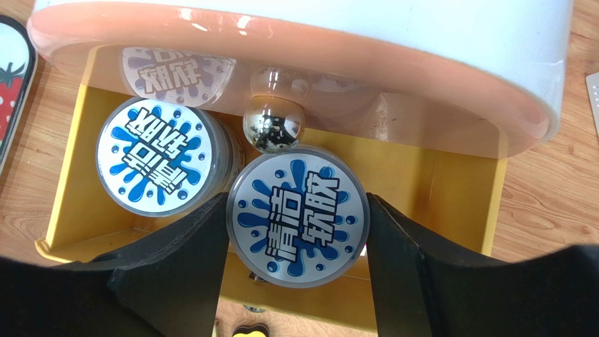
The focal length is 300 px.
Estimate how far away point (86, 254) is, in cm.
15.6
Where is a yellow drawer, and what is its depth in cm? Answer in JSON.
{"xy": [440, 185], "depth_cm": 20.9}
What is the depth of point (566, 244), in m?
0.308
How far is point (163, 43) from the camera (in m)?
0.076
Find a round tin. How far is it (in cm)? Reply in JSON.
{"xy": [298, 211], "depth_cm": 13.0}
